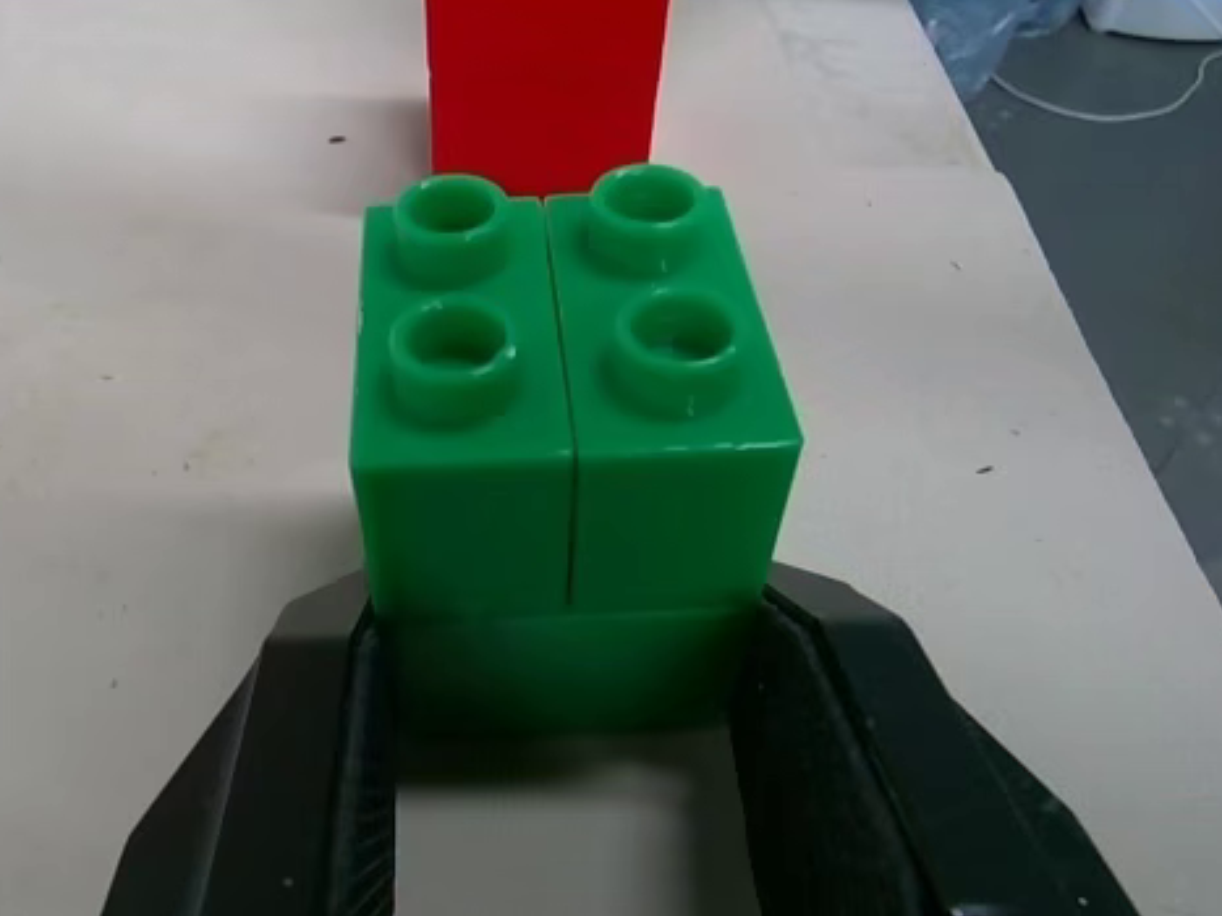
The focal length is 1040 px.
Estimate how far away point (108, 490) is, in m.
0.115
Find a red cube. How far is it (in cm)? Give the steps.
Location: (548, 35)
Opposite edges: (427, 56), (663, 56)
Span in pixels = 663 - 427 = 236 px
Physical span ≈ 3.0 cm
Distance = focal length * physical span / span in pixels = 1040 * 3.0 / 236 = 13.2 cm
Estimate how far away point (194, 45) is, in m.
0.179
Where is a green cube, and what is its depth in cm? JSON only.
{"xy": [584, 409], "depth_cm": 8.0}
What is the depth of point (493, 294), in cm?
9.0
